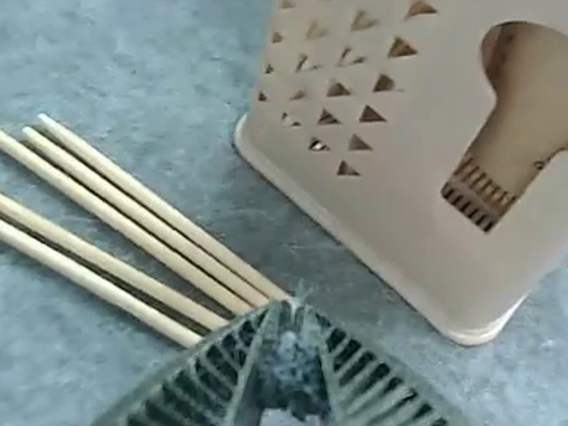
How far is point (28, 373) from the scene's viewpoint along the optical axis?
0.22m

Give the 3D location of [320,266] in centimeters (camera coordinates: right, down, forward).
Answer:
(1.5, 2.2, 27.0)

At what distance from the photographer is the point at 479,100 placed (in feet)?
0.65

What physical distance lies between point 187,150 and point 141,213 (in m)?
0.04

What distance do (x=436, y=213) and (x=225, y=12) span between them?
179mm

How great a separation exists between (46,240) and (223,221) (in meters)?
0.07

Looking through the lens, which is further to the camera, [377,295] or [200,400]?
[377,295]

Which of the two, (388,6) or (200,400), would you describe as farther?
(388,6)

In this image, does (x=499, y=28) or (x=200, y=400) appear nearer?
(x=200, y=400)

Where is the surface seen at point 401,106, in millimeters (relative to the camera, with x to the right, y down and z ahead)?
(40, -36, 220)

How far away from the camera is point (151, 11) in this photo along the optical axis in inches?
13.24

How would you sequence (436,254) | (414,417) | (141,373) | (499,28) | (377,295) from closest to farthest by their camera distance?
1. (414,417)
2. (499,28)
3. (141,373)
4. (436,254)
5. (377,295)

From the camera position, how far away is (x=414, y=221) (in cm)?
24.7

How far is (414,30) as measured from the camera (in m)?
0.20

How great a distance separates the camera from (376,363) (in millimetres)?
109

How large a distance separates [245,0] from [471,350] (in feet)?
0.72

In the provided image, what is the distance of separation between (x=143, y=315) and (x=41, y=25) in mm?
155

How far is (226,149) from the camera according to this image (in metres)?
0.29

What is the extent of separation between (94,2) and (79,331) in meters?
0.17

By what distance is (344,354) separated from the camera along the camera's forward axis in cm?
11.6

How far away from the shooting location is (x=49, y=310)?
232 mm

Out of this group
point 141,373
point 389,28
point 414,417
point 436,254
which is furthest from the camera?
point 436,254

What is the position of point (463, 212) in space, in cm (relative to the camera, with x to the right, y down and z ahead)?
(6.3, 0.0, 23.0)
